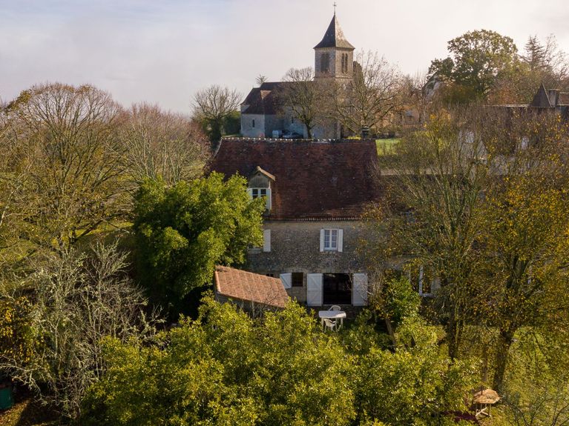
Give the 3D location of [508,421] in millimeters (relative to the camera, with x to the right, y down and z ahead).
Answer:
(7302, 6792, 16858)

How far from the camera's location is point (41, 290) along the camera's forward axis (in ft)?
55.9

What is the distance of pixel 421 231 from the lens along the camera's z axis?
21628 mm

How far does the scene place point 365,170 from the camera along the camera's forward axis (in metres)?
27.0

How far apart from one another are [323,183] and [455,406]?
16.6 m

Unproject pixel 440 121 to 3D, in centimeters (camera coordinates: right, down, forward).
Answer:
(751, -443, 2500)

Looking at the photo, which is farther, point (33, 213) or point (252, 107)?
point (252, 107)

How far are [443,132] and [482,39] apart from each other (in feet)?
130

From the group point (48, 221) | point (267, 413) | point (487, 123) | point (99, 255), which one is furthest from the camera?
point (487, 123)

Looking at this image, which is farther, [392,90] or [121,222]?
[392,90]

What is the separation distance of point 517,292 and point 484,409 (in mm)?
4205

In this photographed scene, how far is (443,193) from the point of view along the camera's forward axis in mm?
19791

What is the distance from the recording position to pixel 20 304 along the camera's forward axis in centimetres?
1786

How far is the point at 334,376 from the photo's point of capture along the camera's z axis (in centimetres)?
1055

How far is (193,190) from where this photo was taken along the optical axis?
864 inches

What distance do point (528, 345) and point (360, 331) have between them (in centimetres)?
696

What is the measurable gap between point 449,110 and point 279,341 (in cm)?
3494

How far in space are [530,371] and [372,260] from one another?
26.9 feet

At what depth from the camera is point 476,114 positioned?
109ft

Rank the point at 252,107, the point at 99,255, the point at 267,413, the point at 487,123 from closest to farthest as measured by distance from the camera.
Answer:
the point at 267,413 < the point at 99,255 < the point at 487,123 < the point at 252,107

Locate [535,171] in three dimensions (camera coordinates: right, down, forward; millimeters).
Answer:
(9965, -1646, 20471)

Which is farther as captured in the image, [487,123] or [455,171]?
[487,123]

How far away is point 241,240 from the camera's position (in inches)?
890
